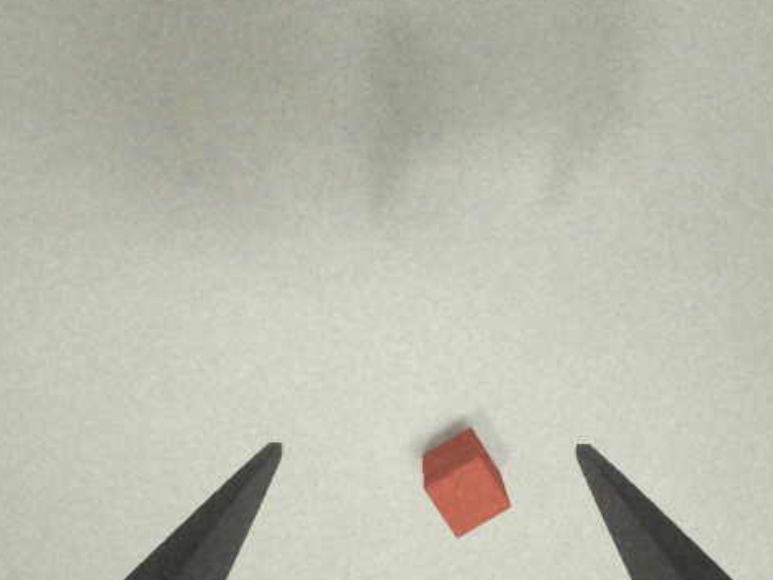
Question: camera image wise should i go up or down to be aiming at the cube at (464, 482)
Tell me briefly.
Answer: Down from the camera's view.

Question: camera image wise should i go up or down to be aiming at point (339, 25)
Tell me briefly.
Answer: Up from the camera's view.

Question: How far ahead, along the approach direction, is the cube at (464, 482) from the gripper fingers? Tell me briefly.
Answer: 3.7 inches ahead.

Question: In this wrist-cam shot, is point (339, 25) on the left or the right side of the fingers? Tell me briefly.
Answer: I'd say left.

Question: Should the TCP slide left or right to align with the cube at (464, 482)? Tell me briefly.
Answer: Looks like right.

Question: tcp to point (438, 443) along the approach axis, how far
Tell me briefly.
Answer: 4.9 inches forward.

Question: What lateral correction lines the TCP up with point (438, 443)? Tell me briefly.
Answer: I'd say 0.2 inches to the right.

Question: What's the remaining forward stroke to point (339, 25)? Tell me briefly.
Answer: That'd be 4.8 inches.

